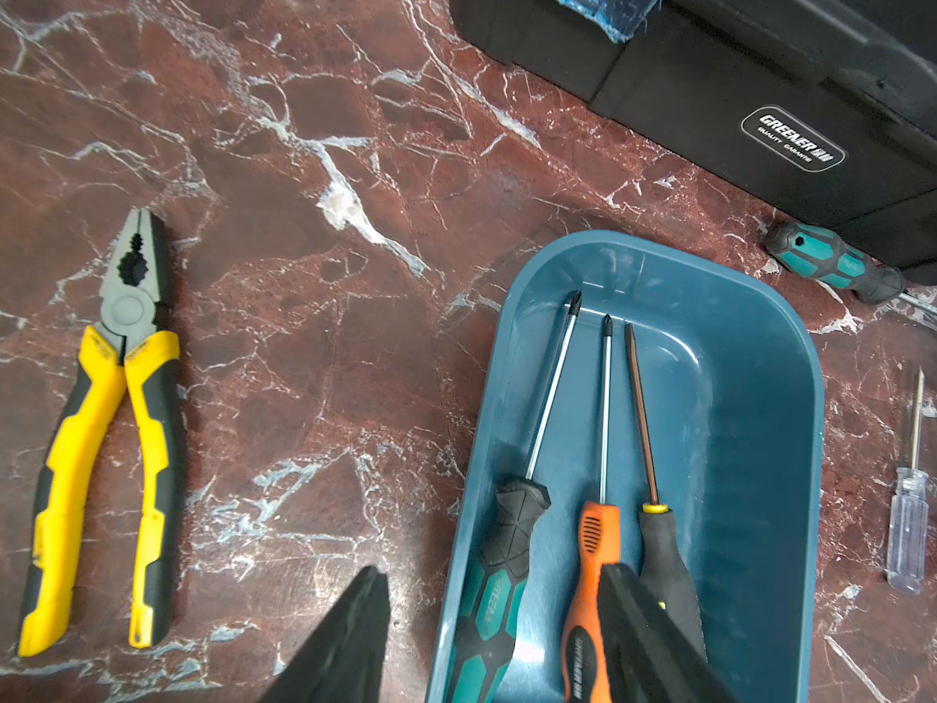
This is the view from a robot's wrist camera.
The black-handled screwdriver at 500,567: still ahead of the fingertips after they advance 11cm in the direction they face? No
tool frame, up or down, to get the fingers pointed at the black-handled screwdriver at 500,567 Down
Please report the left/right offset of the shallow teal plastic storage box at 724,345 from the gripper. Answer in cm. 13.4cm right
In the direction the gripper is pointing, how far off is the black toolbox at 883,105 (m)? 0.147m
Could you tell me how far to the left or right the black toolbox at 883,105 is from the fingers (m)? 0.175m right
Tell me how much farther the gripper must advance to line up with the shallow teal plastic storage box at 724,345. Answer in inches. 5.9in
